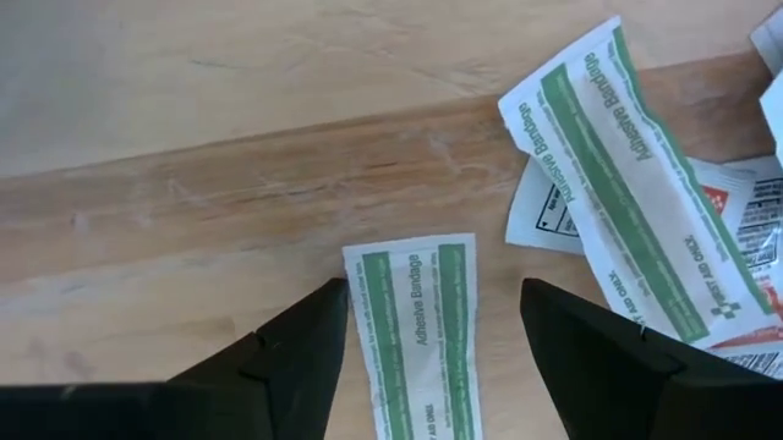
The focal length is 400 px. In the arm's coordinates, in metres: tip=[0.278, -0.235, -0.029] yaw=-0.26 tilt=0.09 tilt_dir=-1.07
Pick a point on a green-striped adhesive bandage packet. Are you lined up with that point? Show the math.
Green-striped adhesive bandage packet: at (411, 275)
Going straight down, the gripper lands at: (431, 292)
Offset right in the picture ≈ -0.006 m
Offset up in the picture ≈ 0.013 m
Picture right, in the arm's axes = (cos(yaw), sin(yaw)) = (cos(-0.26), sin(-0.26)) = (0.966, -0.257)
Picture up, in the arm's axes = (-sin(yaw), cos(yaw)) = (0.257, 0.966)
Move = offset right × picture right + offset up × picture up = -0.006 × (0.966, -0.257) + 0.013 × (0.257, 0.966) = (-0.002, 0.014) m
New position = tip + move = (0.278, -0.235) + (-0.002, 0.014) = (0.276, -0.221) m
Length of the move = √((-0.002)² + 0.014²) = 0.014 m
Lined up (within 0.02 m)? 0.014 < 0.02, so yes
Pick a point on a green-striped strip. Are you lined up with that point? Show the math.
Green-striped strip: at (376, 260)
Going straight down, the gripper lands at: (431, 292)
Offset right in the picture ≈ -0.015 m
Offset up in the picture ≈ 0.017 m
Picture right, in the arm's axes = (cos(yaw), sin(yaw)) = (cos(-0.26), sin(-0.26)) = (0.966, -0.257)
Picture up, in the arm's axes = (-sin(yaw), cos(yaw)) = (0.257, 0.966)
Move = offset right × picture right + offset up × picture up = -0.015 × (0.966, -0.257) + 0.017 × (0.257, 0.966) = (-0.010, 0.020) m
New position = tip + move = (0.278, -0.235) + (-0.010, 0.020) = (0.268, -0.215) m
Length of the move = √((-0.010)² + 0.020²) = 0.022 m
Lined up (within 0.02 m)? 0.022 ≥ 0.02, so no
